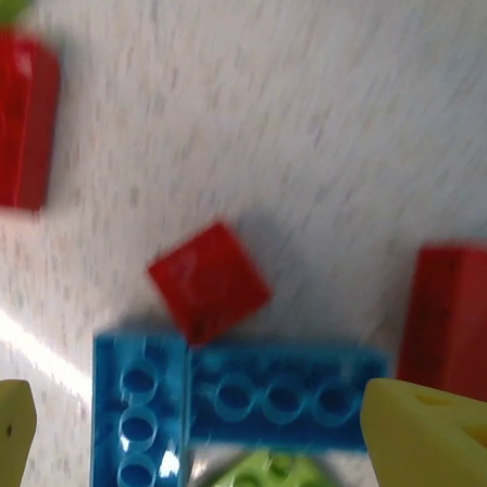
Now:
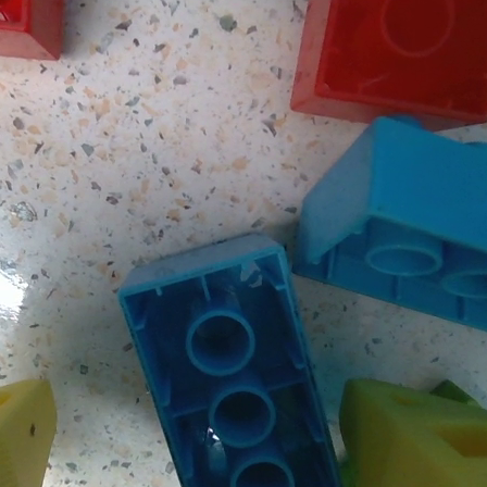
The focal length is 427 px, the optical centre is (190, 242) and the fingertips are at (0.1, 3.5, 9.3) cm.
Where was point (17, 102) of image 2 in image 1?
[18, 239]
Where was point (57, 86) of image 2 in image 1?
[39, 230]
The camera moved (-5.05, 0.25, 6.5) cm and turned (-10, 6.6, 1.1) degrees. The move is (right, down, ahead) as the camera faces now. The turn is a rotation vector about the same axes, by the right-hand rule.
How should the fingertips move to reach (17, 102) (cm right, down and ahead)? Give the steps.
Match in image 1: (18, 239)
Lens distortion: small
With the camera's turn undone = (18, 239) rotated by (10, -6.6, -1.1) degrees = (-47, 165)
Parallax in x = -47 − 17 = -64 px
Pixels from centre = -47 − 190 = -237 px
Depth = (focal length × move right − pixels from centre × move ahead) ÷ parallax = (427 × (-5.05) − (-237) × 6.5) ÷ (-64) = (-2156.35 − (-1540.5)) ÷ (-64) = -615.85 ÷ (-64) = 9.6 cm
Right of the camera = (x − centre x) × depth ÷ focal length = (17 − 190) × 9.6 ÷ 427 = -3.9 cm
Down from the camera = (y − centre y) × depth ÷ focal length = (102 − 242) × 9.6 ÷ 427 = -3.1 cm
Offset = (right, down, depth) − fingertips = (-3.9, -3.1, 9.6) − (0.1, 3.5, 9.3) = (-4.0, -6.6, 0.3) cm
Would the fingertips close on that exact spot? no
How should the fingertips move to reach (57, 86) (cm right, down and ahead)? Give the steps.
Match in image 1: (39, 230)
Lens distortion: small
With the camera's turn undone = (39, 230) rotated by (10, -6.6, -1.1) degrees = (-24, 155)
Parallax in x = -24 − 57 = -81 px
Pixels from centre = -24 − 190 = -214 px
Depth = (focal length × move right − pixels from centre × move ahead) ÷ parallax = (427 × (-5.05) − (-214) × 6.5) ÷ (-81) = (-2156.35 − (-1391)) ÷ (-81) = -765.35 ÷ (-81) = 9.4 cm
Right of the camera = (x − centre x) × depth ÷ focal length = (57 − 190) × 9.4 ÷ 427 = -2.9 cm
Down from the camera = (y − centre y) × depth ÷ focal length = (86 − 242) × 9.4 ÷ 427 = -3.4 cm
Offset = (right, down, depth) − fingertips = (-2.9, -3.4, 9.4) − (0.1, 3.5, 9.3) = (-3.0, -6.9, 0.1) cm
Would the fingertips close on that exact spot? no
